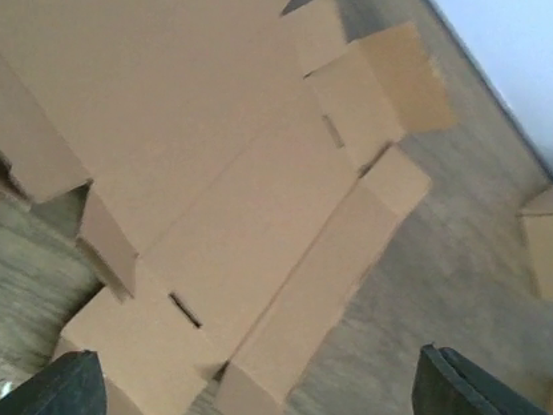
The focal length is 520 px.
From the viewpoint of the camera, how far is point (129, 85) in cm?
26.5

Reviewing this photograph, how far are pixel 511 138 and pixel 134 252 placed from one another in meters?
0.464

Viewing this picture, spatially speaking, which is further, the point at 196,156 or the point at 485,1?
the point at 485,1

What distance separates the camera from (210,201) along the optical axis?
0.311m

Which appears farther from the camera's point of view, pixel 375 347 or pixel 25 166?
pixel 375 347

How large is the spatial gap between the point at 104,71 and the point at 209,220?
10.5cm

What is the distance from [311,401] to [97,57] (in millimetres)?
267

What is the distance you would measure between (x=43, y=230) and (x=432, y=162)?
347 mm

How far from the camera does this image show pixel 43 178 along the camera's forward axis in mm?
212

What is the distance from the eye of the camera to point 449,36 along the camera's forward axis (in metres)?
0.517

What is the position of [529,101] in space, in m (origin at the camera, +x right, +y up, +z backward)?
(0.282, 0.118, -0.585)

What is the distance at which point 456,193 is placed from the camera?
504 millimetres

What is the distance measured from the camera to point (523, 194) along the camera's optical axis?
591 millimetres

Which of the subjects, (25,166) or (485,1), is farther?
(485,1)

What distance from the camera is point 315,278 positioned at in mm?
368

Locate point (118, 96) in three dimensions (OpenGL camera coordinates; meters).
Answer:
(-0.080, 0.057, -0.260)

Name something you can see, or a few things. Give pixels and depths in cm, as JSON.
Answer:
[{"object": "sheet", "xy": [212, 228], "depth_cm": 31.2}]

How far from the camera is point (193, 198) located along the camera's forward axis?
0.989 feet
